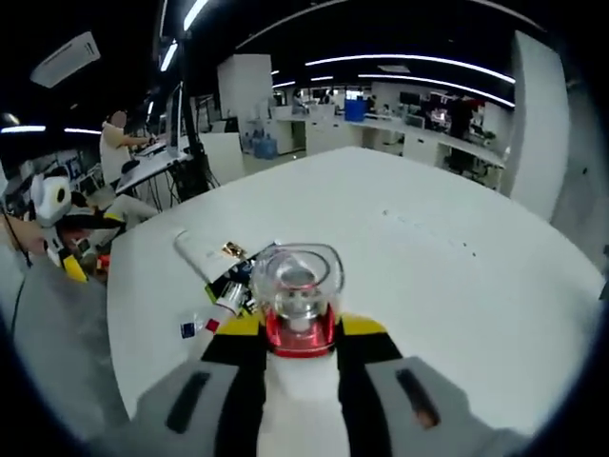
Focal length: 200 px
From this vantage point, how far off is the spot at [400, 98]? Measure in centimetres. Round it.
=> 404 centimetres
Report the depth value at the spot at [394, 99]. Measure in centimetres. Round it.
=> 427 centimetres
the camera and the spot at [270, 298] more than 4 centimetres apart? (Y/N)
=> Y
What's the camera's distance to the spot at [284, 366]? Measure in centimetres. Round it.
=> 18 centimetres
